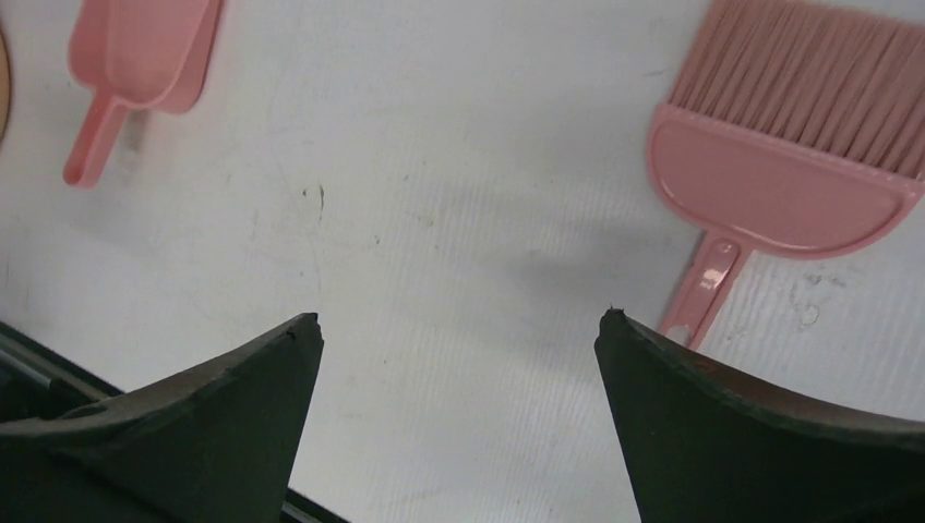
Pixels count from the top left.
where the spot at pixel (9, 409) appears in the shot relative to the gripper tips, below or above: Below.
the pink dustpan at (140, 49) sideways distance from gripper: 27.8 cm left.
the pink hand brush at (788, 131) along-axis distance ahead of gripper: 11.3 cm.
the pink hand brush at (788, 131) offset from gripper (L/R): 15.9 cm right.
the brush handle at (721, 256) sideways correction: 13.6 cm right.
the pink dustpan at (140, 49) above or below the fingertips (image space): Above.
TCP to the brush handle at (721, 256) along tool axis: 7.7 cm.
